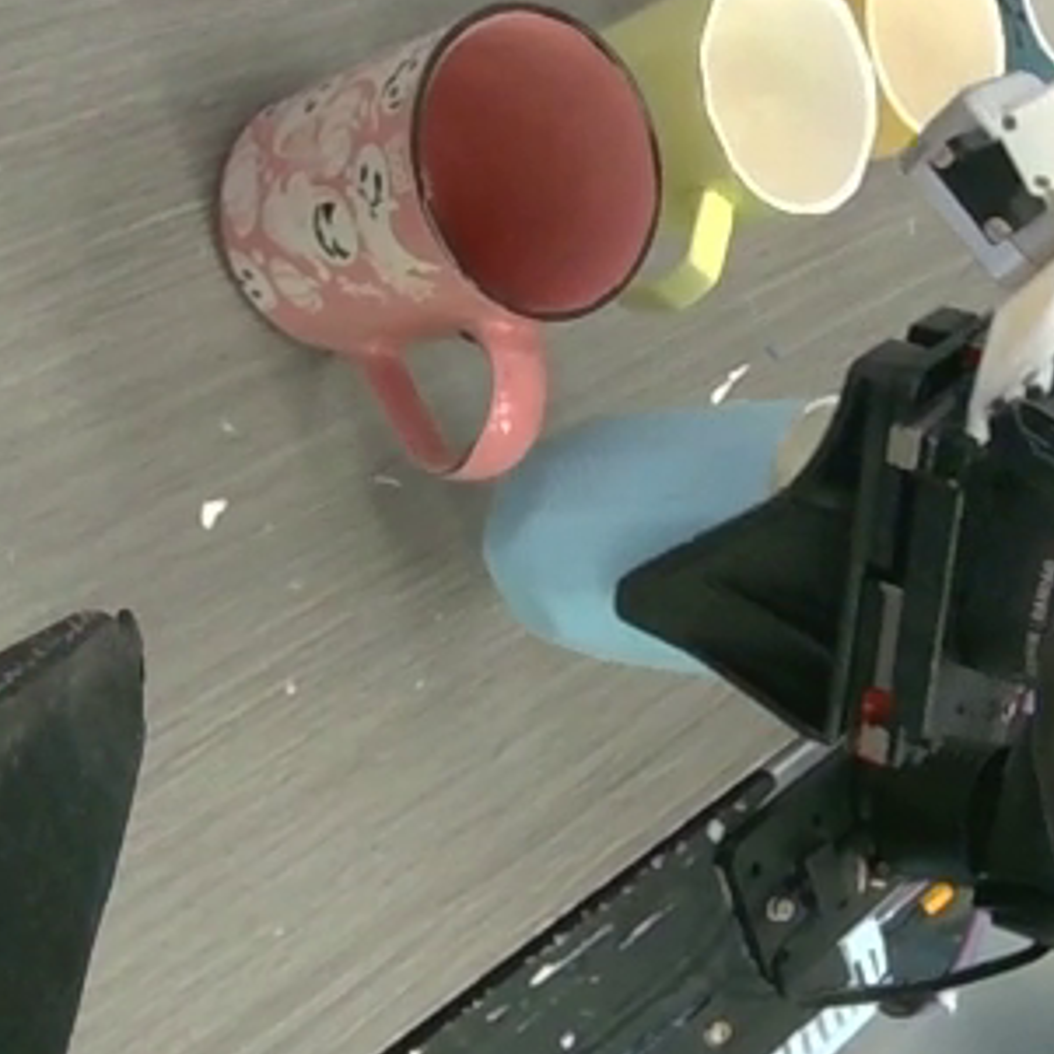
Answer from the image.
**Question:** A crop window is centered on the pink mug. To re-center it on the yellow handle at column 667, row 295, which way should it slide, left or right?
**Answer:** right

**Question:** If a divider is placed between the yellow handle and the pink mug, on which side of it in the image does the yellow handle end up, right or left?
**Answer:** right

